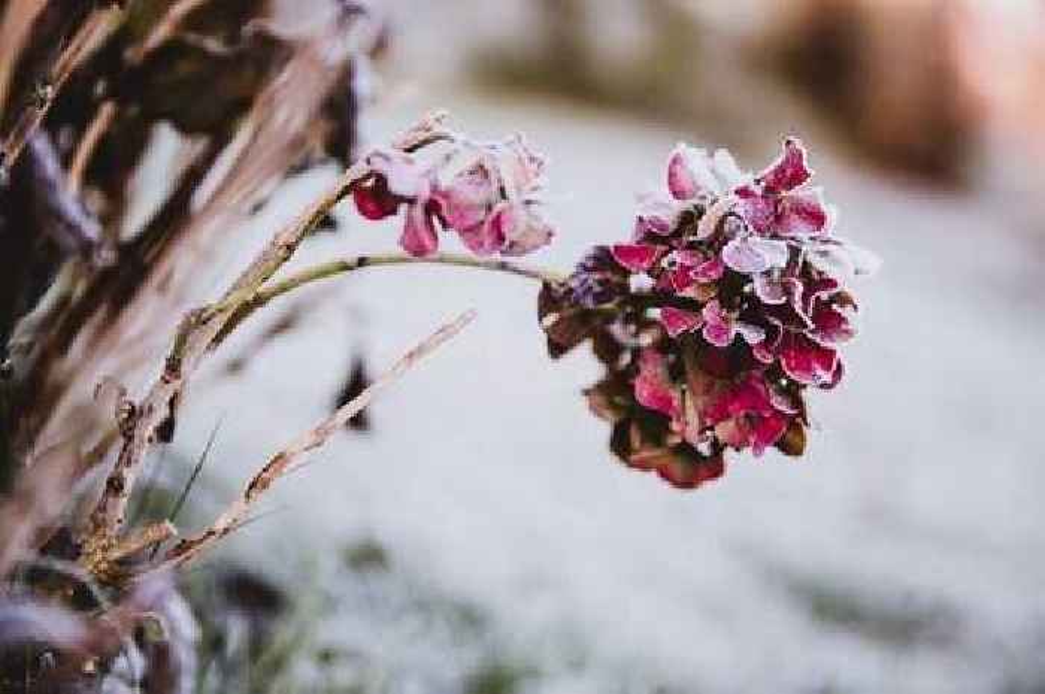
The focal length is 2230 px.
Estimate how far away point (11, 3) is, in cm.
81.1
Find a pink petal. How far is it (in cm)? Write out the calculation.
Pixel: (468, 199)
Opposite edges: (447, 226), (488, 170)
Apparent span = √((488 - 447)² + (226 - 170)²) = 69 px
Physical span ≈ 2.4 cm
Distance = focal length × physical span / apparent span = 2230 × 2.4 / 69 = 77.6 cm
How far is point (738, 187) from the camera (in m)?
0.814
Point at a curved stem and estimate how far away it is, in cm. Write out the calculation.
Pixel: (365, 263)
Opposite edges: (206, 311), (562, 275)
Apparent span = √((562 - 206)² + (311 - 275)²) = 358 px
Physical span ≈ 12.9 cm
Distance = focal length × physical span / apparent span = 2230 × 12.9 / 358 = 80.4 cm
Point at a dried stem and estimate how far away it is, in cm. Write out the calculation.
Pixel: (208, 333)
Opposite edges: (85, 545), (435, 115)
Apparent span = √((435 - 85)² + (545 - 115)²) = 554 px
Physical span ≈ 20.0 cm
Distance = focal length × physical span / apparent span = 2230 × 20.0 / 554 = 80.5 cm
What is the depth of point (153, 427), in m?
0.807
